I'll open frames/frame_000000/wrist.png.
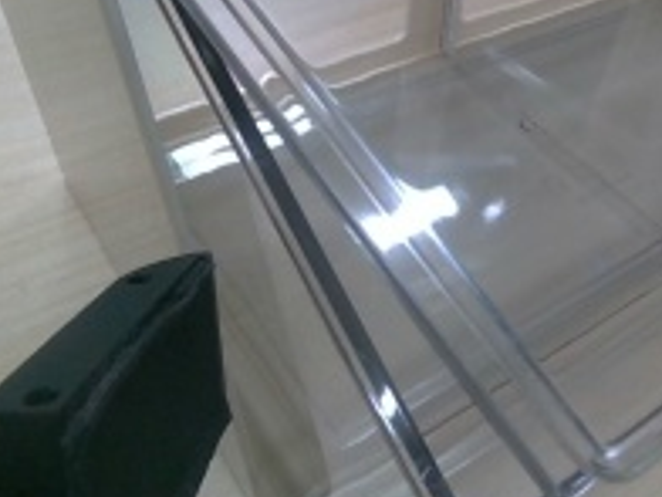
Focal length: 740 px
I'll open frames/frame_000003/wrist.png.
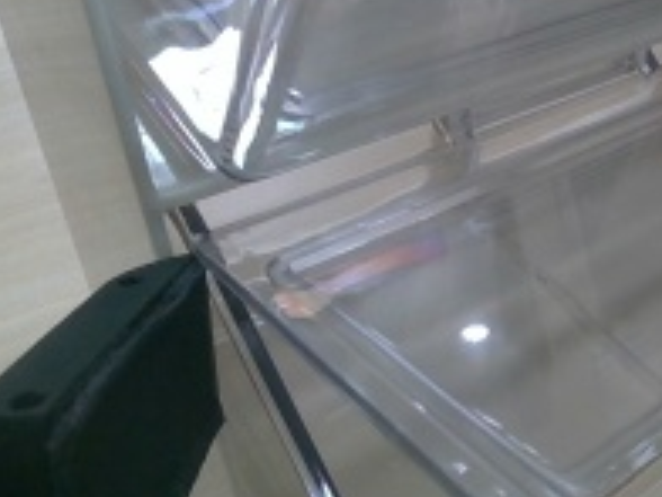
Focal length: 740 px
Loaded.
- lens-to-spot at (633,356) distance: 23.3 cm
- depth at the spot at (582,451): 21.0 cm
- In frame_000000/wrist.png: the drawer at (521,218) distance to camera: 21.4 cm
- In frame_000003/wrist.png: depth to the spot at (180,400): 9.0 cm
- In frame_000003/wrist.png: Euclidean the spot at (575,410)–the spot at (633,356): 3.2 cm
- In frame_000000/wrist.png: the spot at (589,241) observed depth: 20.8 cm
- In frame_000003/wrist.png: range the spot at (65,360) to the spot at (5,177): 24.1 cm
